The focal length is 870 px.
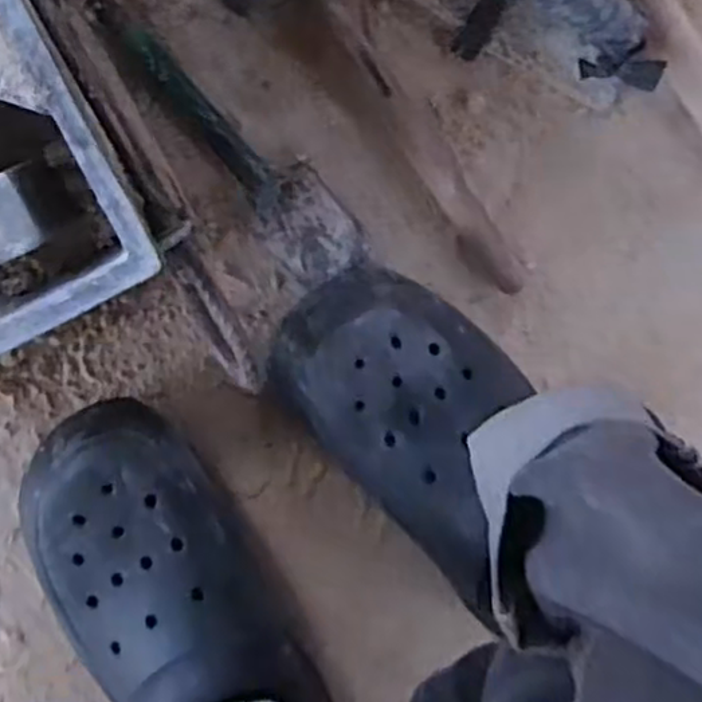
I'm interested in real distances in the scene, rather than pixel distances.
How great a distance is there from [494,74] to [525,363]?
7.41 inches

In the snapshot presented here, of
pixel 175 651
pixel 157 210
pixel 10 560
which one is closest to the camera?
pixel 157 210

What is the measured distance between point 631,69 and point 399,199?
0.492 ft

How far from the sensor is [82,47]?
18.18 inches

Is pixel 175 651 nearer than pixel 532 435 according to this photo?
No

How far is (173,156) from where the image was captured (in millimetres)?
498

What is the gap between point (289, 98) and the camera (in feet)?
1.69

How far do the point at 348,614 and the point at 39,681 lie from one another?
20.5 centimetres

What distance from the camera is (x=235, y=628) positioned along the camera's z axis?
0.51 m

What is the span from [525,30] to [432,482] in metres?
0.27

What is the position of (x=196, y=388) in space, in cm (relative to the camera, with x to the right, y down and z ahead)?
(-9.8, 2.2, 55.1)

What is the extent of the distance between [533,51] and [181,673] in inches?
16.09

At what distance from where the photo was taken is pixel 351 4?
50.3 centimetres

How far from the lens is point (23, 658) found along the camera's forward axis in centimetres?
57.7

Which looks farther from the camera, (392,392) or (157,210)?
(392,392)

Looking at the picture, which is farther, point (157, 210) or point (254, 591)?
point (254, 591)

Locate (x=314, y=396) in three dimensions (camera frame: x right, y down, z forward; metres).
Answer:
(-0.023, 0.023, 0.508)

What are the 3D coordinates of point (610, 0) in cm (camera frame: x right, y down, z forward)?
(13.9, -19.2, 48.2)

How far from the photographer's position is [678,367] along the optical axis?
2.108 ft

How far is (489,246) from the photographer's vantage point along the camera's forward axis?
1.846ft

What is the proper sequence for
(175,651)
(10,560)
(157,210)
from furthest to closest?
(10,560) → (175,651) → (157,210)

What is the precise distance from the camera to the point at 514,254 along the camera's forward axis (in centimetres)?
59.0

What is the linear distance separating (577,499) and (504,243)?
0.22 metres
